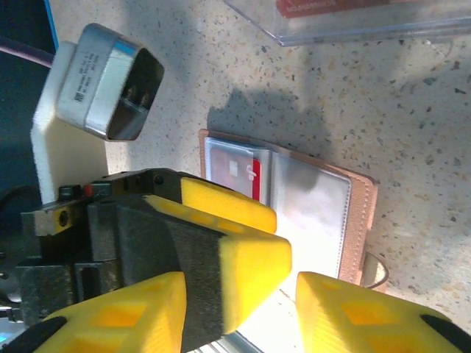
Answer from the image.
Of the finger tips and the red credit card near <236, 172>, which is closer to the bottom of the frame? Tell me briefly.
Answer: The finger tips are nearer the bottom of the frame than the red credit card near <236, 172>.
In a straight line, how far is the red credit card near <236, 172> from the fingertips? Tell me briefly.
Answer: About 121 millimetres.
